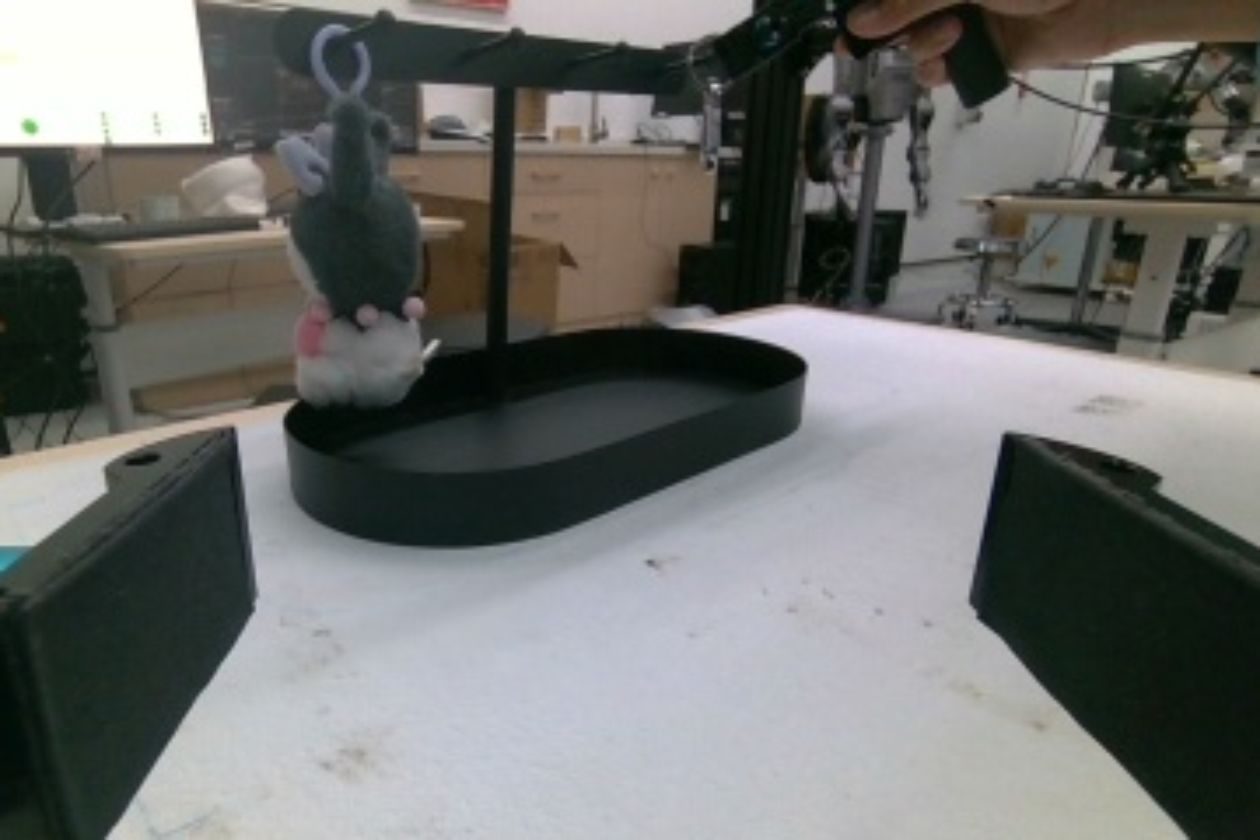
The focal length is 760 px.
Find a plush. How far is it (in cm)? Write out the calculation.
Location: (351, 222)
Opposite edges: (340, 96), (367, 402)
Apparent span = √((367 - 340)² + (402 - 96)²) = 307 px
Real span ≈ 12.6 cm
Distance = focal length · real span / apparent span = 760 · 12.6 / 307 = 31.2 cm
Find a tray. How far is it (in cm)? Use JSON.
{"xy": [544, 428], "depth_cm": 39.6}
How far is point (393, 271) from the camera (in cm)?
31.9
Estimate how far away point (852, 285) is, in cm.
390.8
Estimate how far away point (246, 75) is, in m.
1.700
